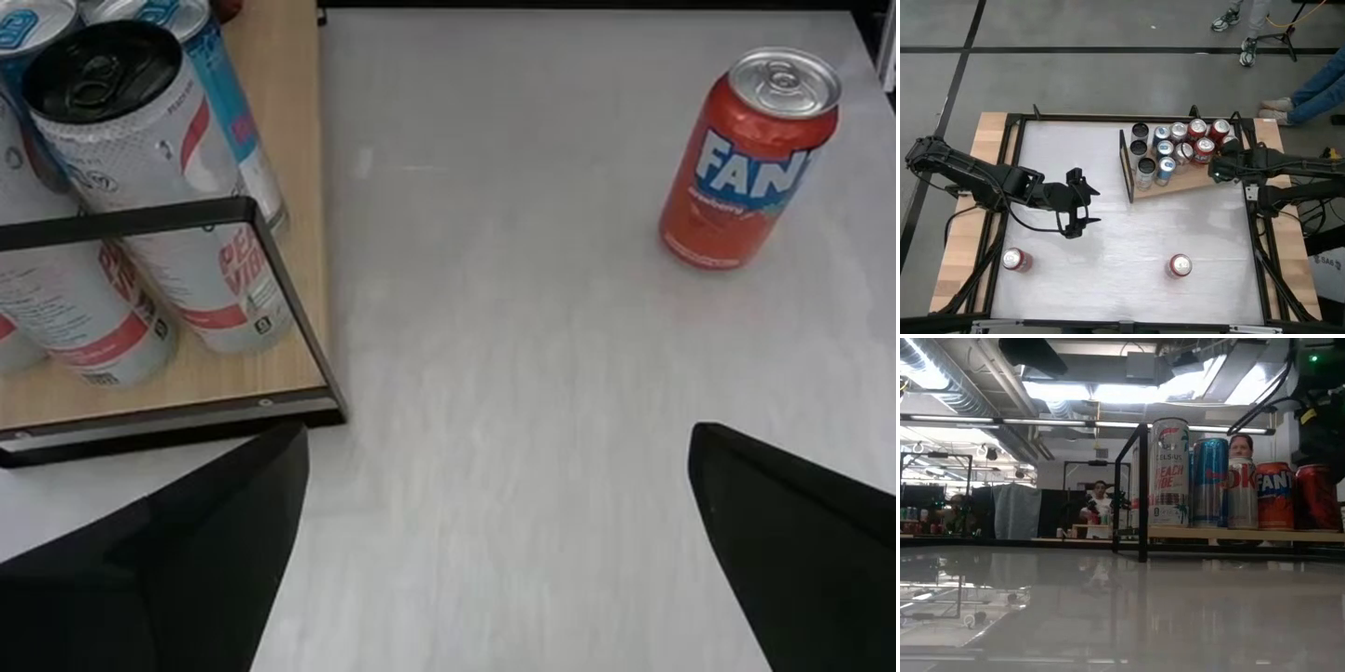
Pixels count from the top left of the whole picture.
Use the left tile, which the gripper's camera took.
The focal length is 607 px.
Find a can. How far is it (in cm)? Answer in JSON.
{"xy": [751, 159], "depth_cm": 30.8}
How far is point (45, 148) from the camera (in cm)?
22.3
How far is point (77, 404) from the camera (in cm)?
31.1
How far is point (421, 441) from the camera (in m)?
0.342
